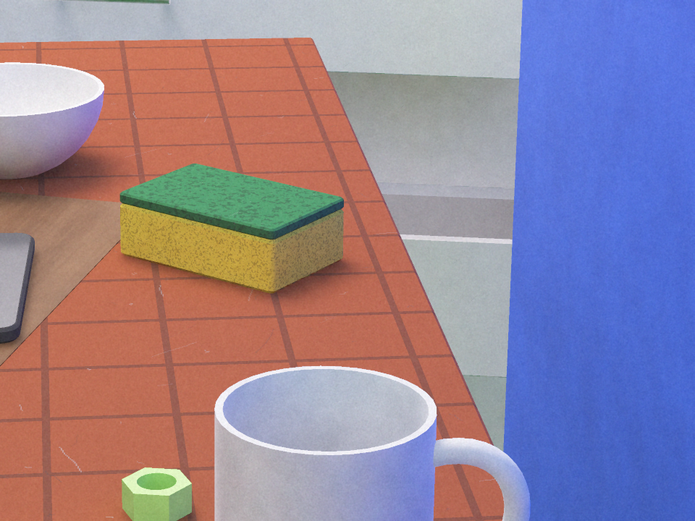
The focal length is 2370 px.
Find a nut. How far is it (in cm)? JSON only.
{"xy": [156, 495], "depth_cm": 97.8}
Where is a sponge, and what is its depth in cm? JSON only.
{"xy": [232, 227], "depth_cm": 123.9}
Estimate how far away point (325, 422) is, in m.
0.938
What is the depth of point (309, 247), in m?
1.256
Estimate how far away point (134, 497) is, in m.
0.979
